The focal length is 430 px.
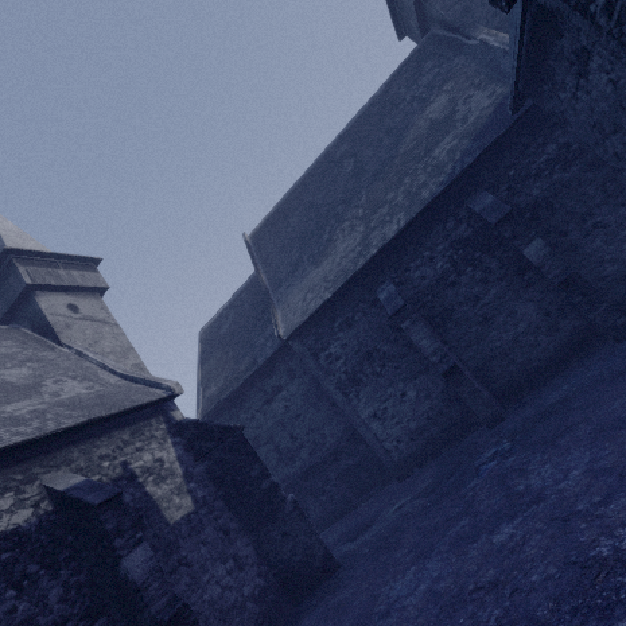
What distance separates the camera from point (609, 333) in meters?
12.7

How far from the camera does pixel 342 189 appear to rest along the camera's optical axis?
1895 centimetres

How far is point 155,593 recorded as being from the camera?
8.15m

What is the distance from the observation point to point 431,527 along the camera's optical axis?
10112mm

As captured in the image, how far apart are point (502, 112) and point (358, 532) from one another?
14520 millimetres

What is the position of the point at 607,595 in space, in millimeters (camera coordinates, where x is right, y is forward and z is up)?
(3097, 4788, -2987)

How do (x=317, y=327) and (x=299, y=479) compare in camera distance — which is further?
(x=299, y=479)

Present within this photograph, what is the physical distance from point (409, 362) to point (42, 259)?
14930 mm

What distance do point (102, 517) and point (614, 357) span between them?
12934 mm

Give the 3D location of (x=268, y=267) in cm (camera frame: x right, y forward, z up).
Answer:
(-218, 2052, 220)

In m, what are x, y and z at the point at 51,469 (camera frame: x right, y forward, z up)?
(-5.91, 9.35, -3.52)

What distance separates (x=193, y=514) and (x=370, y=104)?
18.1m

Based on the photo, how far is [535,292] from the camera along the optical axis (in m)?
14.5

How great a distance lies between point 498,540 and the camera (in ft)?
24.4

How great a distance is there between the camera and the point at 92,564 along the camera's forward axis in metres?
8.50

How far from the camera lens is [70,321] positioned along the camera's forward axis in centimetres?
1604

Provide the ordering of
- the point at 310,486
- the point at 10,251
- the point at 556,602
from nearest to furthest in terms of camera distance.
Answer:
the point at 556,602, the point at 10,251, the point at 310,486

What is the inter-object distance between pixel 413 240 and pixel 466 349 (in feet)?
13.9

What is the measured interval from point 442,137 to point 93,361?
1490cm

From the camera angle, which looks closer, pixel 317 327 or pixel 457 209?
pixel 457 209

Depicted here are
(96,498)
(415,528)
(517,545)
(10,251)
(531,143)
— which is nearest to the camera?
(517,545)

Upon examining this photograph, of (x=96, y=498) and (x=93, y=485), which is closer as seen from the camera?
(x=96, y=498)

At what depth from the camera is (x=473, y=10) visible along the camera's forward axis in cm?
1696
